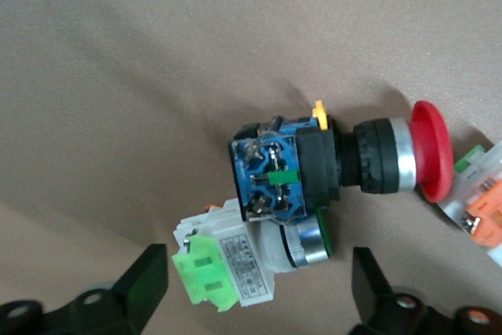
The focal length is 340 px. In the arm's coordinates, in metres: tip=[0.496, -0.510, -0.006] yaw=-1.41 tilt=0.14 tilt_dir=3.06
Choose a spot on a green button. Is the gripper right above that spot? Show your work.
Green button: at (253, 256)
Going straight down, the gripper lands at: (260, 268)
Error right in the image ≈ 0.000 m
Error up in the image ≈ 0.025 m
Image right, in the arm's axes = (cos(yaw), sin(yaw)) = (cos(-1.41), sin(-1.41)) = (0.160, -0.987)
Image up, in the arm's axes = (-sin(yaw), cos(yaw)) = (0.987, 0.160)
Move = error right × image right + error up × image up = 0.000 × (0.160, -0.987) + 0.025 × (0.987, 0.160) = (0.025, 0.004) m
Target = tip + move = (0.496, -0.510) + (0.025, 0.004) = (0.521, -0.506) m
Length of the move = √(0.025² + 0.004²) = 0.025 m
Lined up (within 0.02 m)? 0.025 ≥ 0.02, so no
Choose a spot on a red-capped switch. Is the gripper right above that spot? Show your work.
Red-capped switch: at (348, 164)
Going straight down, the gripper lands at: (260, 268)
Error right in the image ≈ 0.036 m
Error up in the image ≈ 0.061 m
Image right, in the arm's axes = (cos(yaw), sin(yaw)) = (cos(-1.41), sin(-1.41)) = (0.160, -0.987)
Image up, in the arm's axes = (-sin(yaw), cos(yaw)) = (0.987, 0.160)
Move = error right × image right + error up × image up = 0.036 × (0.160, -0.987) + 0.061 × (0.987, 0.160) = (0.066, -0.026) m
Target = tip + move = (0.496, -0.510) + (0.066, -0.026) = (0.562, -0.536) m
Length of the move = √(0.066² + (-0.026)²) = 0.071 m
Lined up (within 0.02 m)? 0.071 ≥ 0.02, so no
